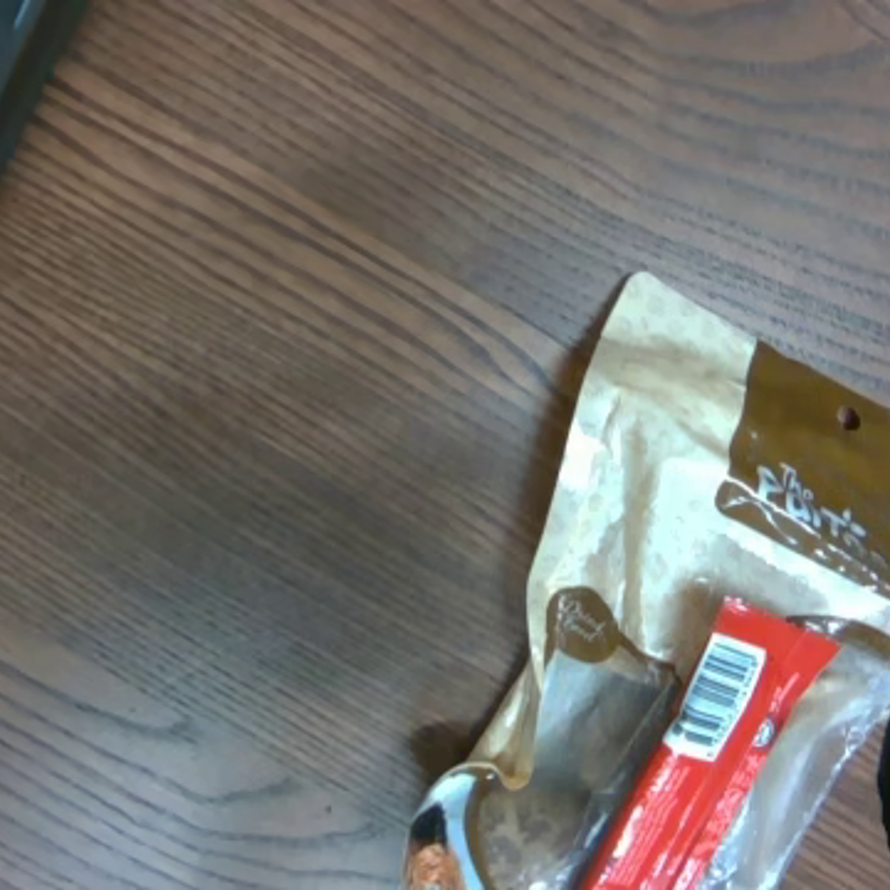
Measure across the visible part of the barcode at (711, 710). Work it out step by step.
Real size ≈ 3.2 cm
Endpoints: (692, 754), (742, 641)
Apparent size = √((742 − 692)² + (754 − 641)²) = 124 px
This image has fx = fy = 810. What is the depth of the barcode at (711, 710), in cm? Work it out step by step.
Depth = focal length × real size ÷ apparent size = 810 × 3.2 ÷ 124 = 20.9 cm
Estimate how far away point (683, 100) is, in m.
0.237
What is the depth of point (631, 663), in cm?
23.3
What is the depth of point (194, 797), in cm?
26.1
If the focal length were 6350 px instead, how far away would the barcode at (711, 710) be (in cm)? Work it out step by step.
Depth = focal length × real size ÷ apparent size = 6350 × 3.2 ÷ 124 = 163.9 cm
